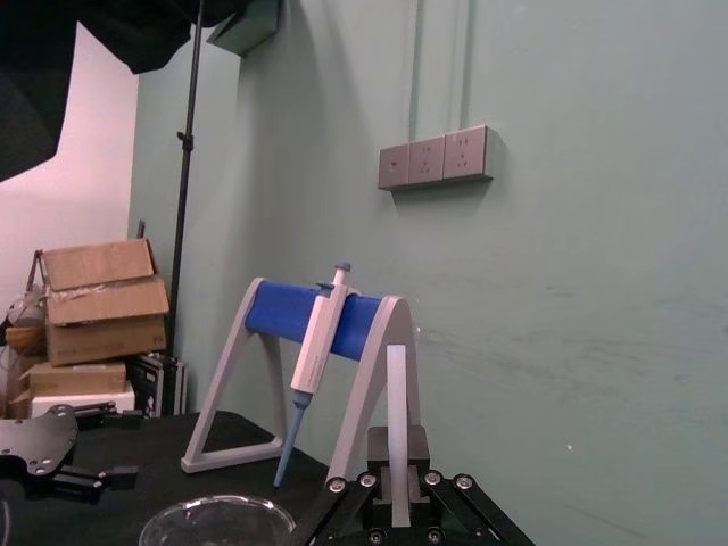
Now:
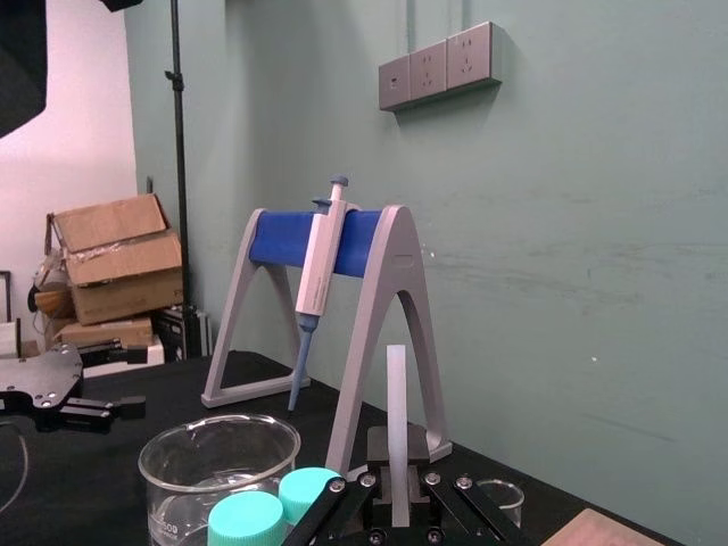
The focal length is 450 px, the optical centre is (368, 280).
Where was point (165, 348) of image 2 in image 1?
[136, 396]
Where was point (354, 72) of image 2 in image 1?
[356, 150]
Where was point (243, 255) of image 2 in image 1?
[240, 321]
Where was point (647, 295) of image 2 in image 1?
[621, 389]
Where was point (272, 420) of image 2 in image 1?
[270, 505]
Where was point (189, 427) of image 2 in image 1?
[186, 506]
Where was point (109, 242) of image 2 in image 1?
[94, 284]
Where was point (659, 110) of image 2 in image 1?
[632, 222]
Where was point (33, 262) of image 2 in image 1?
[11, 296]
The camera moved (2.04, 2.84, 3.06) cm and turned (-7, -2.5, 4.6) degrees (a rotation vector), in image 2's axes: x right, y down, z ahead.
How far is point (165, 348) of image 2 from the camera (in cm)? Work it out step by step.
Same point in image 1: (136, 396)
Lens distortion: small
With the camera's turn undone = (136, 396) rotated by (7, 2.5, -4.6) degrees = (173, 354)
Parallax in x = 173 − 165 = 8 px, too small to triangulate
Estimated depth ≈ 187.4 cm
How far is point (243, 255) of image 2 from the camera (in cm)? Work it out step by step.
Same point in image 1: (240, 321)
Lens distortion: small
With the camera's turn undone = (240, 321) rotated by (7, 2.5, -4.6) degrees = (263, 275)
Parallax in x = 263 − 243 = 20 px
Pixels from centre = 263 − 368 = -105 px
Depth = (focal length × move right − pixels from centre × move ahead) ÷ parallax = (450 × 2.04 − (-105) × 3.06) ÷ 20 = (918 − (-321.3)) ÷ 20 = 1239.3 ÷ 20 = 62.0 cm
